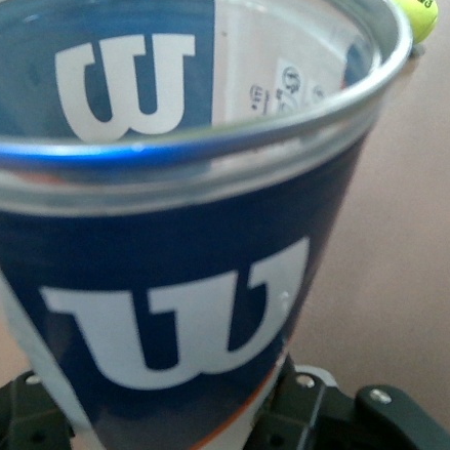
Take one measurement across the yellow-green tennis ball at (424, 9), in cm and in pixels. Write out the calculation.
True size ≈ 3.7 cm
Edges: (408, 17), (436, 4)
Size in pixels = √((436 - 408)² + (17 - 4)²) = 31 px
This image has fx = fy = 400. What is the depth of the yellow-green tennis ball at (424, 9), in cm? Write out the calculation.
Distance = focal length × true size / size in pixels = 400 × 3.7 / 31 = 47.7 cm
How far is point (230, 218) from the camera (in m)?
0.066
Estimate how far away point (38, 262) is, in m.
0.065
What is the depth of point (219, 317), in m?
0.077
